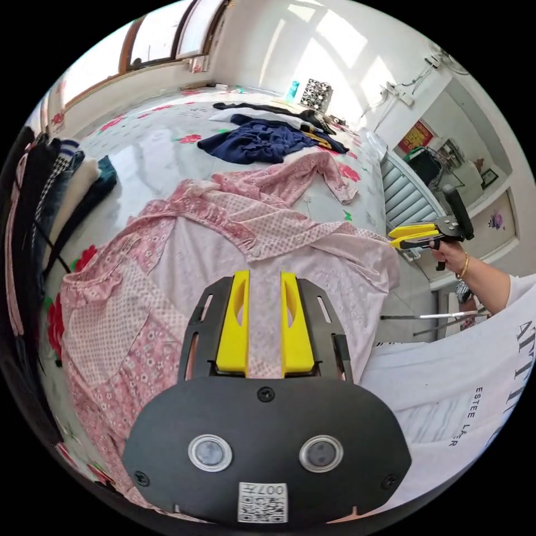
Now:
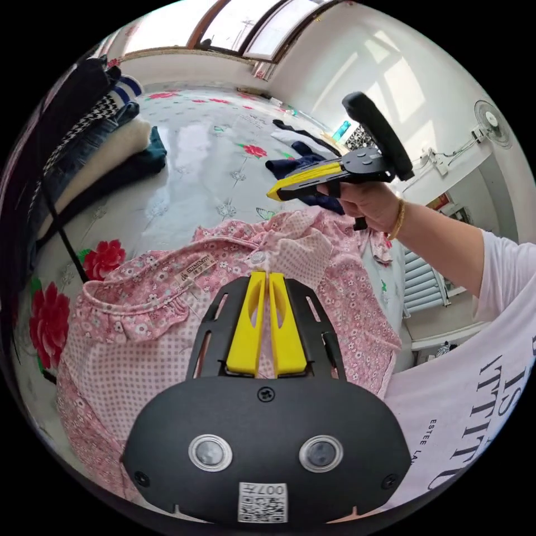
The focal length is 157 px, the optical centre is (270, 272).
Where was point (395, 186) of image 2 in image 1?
[370, 127]
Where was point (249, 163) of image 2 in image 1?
[184, 151]
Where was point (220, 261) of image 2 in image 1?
[151, 230]
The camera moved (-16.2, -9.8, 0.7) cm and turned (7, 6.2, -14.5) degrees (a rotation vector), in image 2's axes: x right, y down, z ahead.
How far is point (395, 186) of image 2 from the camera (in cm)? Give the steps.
Match in image 1: (370, 127)
Lens distortion: too large to triangulate
Depth by eye ≈ 122.5 cm
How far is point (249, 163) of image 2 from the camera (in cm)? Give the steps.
Match in image 1: (184, 151)
Lens distortion: too large to triangulate
Depth by eye ≈ 38.7 cm
